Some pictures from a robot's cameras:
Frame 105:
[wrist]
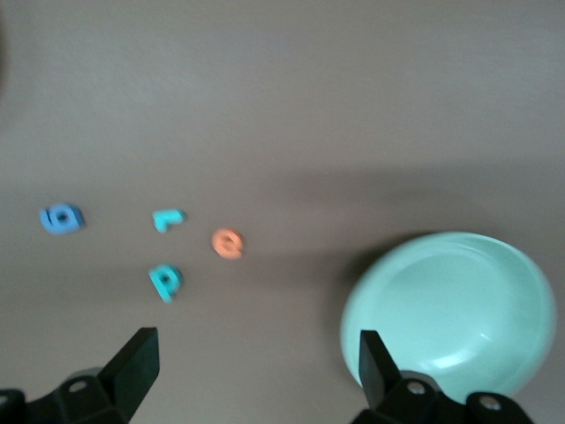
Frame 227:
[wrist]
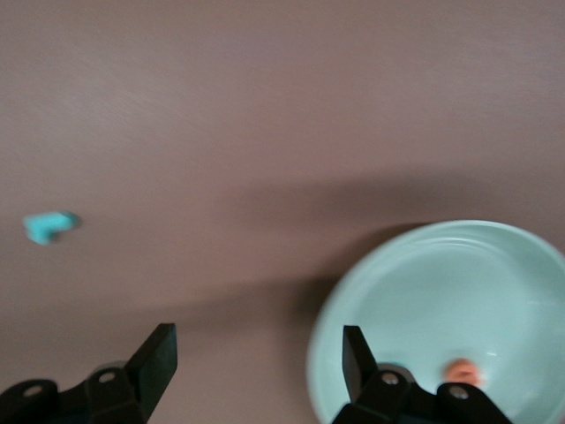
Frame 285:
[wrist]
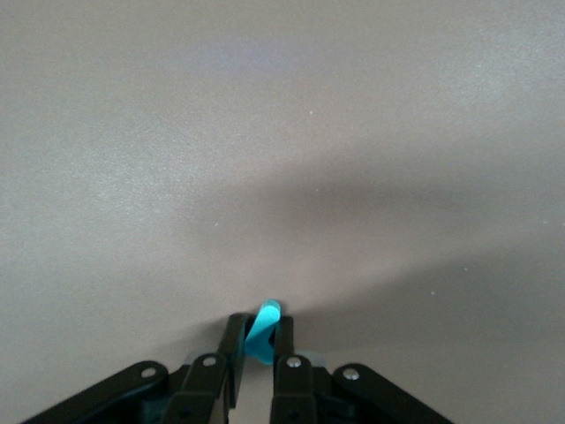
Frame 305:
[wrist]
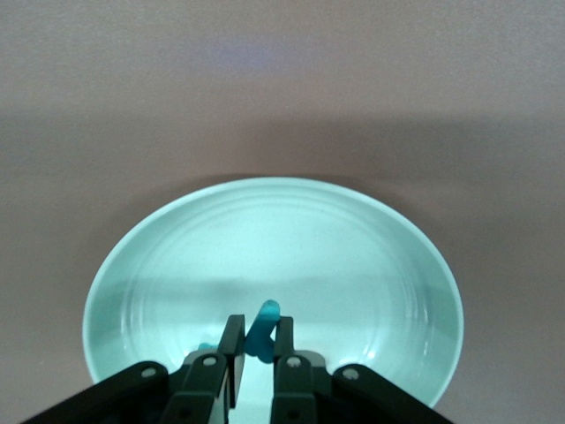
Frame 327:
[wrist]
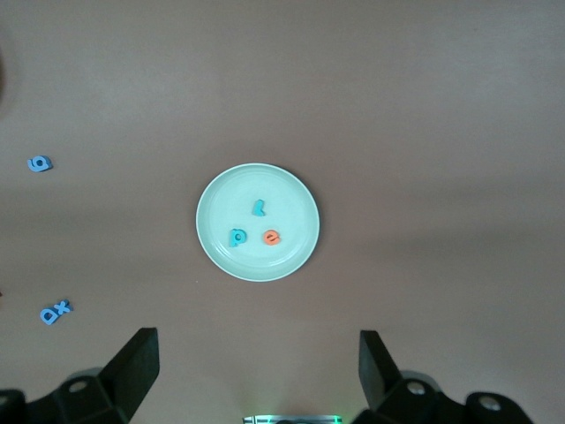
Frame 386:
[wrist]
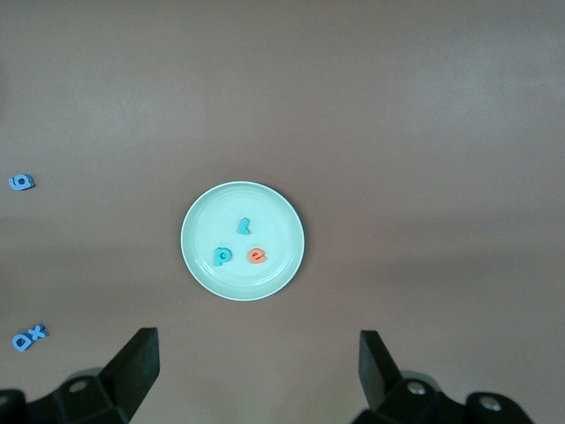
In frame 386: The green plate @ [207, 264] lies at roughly 575 millimeters from the camera.
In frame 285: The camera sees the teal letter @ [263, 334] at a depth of 151 millimeters.
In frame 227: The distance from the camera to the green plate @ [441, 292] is 245 millimeters.
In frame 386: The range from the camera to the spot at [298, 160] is 549 millimeters.
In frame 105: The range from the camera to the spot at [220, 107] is 297 millimeters.
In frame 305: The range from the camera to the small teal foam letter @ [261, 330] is 149 millimeters.
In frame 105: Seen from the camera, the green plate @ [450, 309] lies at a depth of 339 millimeters.
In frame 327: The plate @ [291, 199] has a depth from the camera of 554 millimeters.
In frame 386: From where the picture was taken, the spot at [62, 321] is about 608 millimeters away.
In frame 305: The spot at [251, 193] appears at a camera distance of 157 millimeters.
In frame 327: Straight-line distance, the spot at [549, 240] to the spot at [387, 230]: 264 millimeters.
